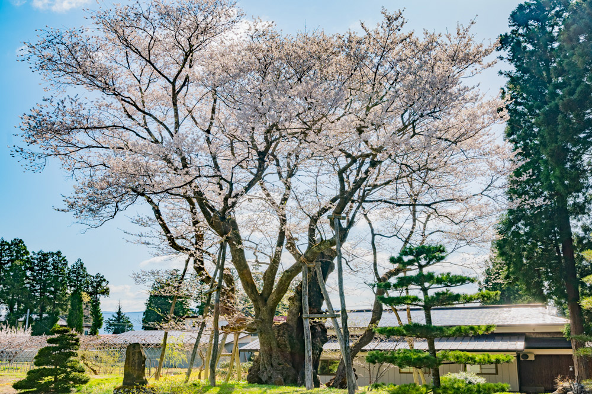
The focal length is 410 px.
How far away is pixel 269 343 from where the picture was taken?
10758 mm

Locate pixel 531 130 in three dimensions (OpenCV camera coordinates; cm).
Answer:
(785, -223, 1362)

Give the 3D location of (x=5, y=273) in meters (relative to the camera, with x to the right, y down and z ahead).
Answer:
(-22.74, 5.97, 31.94)

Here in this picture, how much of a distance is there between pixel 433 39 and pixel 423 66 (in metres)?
0.71

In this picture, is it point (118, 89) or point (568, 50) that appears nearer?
point (118, 89)

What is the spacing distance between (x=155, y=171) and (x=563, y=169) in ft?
36.1

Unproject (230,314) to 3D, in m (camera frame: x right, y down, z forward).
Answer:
(-1.86, 3.35, 11.63)

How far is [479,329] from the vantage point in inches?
248

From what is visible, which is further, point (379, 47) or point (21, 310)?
point (21, 310)

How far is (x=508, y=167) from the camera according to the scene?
1028 centimetres

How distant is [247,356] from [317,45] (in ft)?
68.0

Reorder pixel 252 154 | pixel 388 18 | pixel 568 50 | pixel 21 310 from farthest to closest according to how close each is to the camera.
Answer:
pixel 21 310, pixel 568 50, pixel 252 154, pixel 388 18

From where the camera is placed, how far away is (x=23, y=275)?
32594 mm

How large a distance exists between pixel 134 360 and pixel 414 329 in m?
6.74

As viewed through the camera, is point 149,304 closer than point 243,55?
No

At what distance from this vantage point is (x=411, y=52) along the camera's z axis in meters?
8.17

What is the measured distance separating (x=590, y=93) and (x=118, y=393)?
46.1 ft

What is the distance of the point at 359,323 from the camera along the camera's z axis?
1377cm

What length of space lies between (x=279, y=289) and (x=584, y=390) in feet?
25.9

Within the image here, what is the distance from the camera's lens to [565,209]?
12531 mm

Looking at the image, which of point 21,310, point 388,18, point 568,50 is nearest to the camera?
point 388,18

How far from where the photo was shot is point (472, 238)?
35.2 feet

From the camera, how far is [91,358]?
58.9 feet
